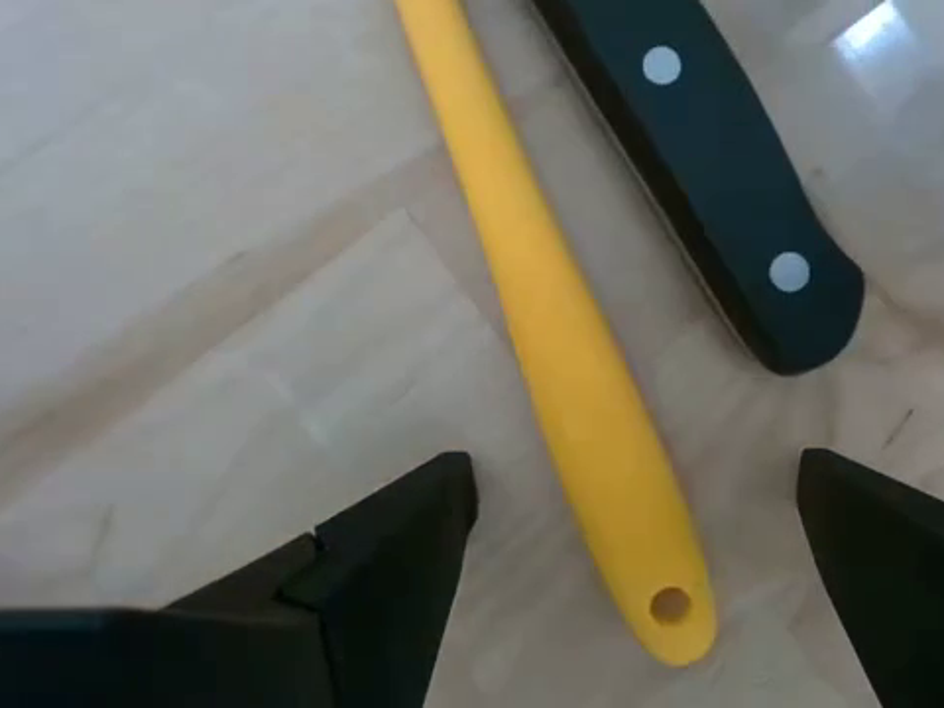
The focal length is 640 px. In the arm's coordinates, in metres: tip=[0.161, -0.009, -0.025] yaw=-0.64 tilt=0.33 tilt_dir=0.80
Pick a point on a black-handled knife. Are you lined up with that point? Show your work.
Black-handled knife: at (708, 168)
Going straight down, the gripper lands at: (626, 472)
Error right in the image ~ 0.009 m
Error up in the image ~ 0.047 m
Image right, in the arm's axes = (cos(yaw), sin(yaw)) = (cos(-0.64), sin(-0.64)) = (0.802, -0.597)
Image up, in the arm's axes = (-sin(yaw), cos(yaw)) = (0.597, 0.802)
Move = error right * image right + error up * image up = 0.009 * (0.802, -0.597) + 0.047 * (0.597, 0.802) = (0.035, 0.032) m
Goal = tip + move = (0.161, -0.009) + (0.035, 0.032) = (0.196, 0.023) m
Length of the move = sqrt(0.035**2 + 0.032**2) = 0.047 m
Lined up (within 0.02 m)? 0.047 >= 0.02, so no
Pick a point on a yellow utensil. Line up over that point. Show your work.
Yellow utensil: at (553, 345)
Going straight down, the gripper lands at: (626, 472)
Error right in the image ~ -0.013 m
Error up in the image ~ 0.021 m
Image right, in the arm's axes = (cos(yaw), sin(yaw)) = (cos(-0.64), sin(-0.64)) = (0.802, -0.597)
Image up, in the arm's axes = (-sin(yaw), cos(yaw)) = (0.597, 0.802)
Move = error right * image right + error up * image up = -0.013 * (0.802, -0.597) + 0.021 * (0.597, 0.802) = (0.002, 0.025) m
Goal = tip + move = (0.161, -0.009) + (0.002, 0.025) = (0.163, 0.016) m
Length of the move = sqrt(0.002**2 + 0.025**2) = 0.025 m
Lined up already (within 0.02 m)? 0.025 >= 0.02, so no
